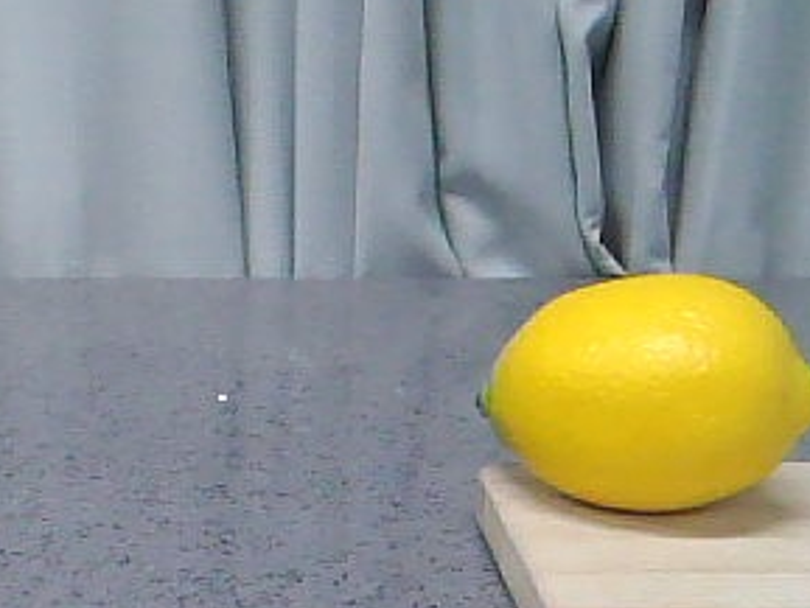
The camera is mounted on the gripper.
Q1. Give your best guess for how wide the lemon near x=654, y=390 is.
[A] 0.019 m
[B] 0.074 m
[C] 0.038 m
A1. B

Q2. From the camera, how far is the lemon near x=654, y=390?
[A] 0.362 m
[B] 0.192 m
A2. A

